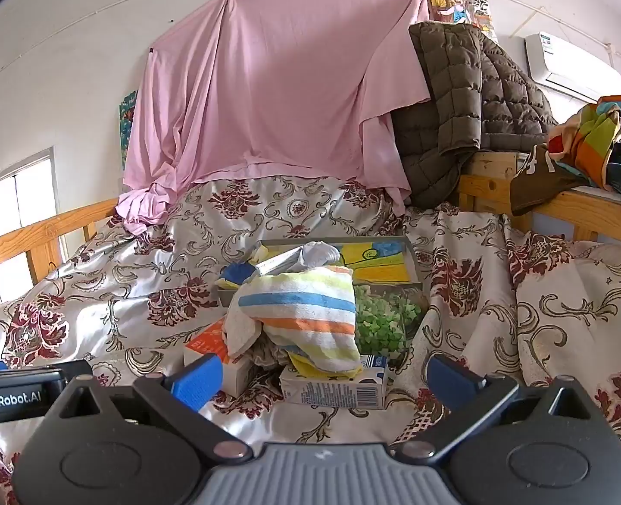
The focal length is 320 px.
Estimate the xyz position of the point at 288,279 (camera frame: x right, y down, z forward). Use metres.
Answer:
(-0.020, 0.026, 0.302)

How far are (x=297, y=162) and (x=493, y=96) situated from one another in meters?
0.745

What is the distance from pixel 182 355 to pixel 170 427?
336 mm

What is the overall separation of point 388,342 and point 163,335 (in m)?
0.327

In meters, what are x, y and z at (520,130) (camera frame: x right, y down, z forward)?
(0.615, -0.380, 0.751)

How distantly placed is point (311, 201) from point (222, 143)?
21.70 inches

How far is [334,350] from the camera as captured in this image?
0.287 m

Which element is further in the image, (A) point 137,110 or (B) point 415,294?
(A) point 137,110

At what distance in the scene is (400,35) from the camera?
881 mm

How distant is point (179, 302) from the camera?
53.2cm

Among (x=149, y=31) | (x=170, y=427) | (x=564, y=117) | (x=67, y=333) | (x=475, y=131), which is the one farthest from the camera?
(x=564, y=117)

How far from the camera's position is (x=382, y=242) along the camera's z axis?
2.357ft

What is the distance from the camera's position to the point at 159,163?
120.0 centimetres

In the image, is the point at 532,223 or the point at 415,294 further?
the point at 532,223

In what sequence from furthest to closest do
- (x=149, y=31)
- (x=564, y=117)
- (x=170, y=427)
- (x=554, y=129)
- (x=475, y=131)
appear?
(x=564, y=117), (x=149, y=31), (x=475, y=131), (x=554, y=129), (x=170, y=427)

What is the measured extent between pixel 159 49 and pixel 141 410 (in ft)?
5.210

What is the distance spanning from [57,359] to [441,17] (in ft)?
5.748

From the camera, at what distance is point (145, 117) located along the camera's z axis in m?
1.162

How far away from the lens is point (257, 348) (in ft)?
1.100

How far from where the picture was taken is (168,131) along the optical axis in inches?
47.08

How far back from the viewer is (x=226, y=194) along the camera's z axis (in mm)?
927

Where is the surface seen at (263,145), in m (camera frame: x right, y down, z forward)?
(-0.184, -0.414, 1.175)

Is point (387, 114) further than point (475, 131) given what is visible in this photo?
Yes
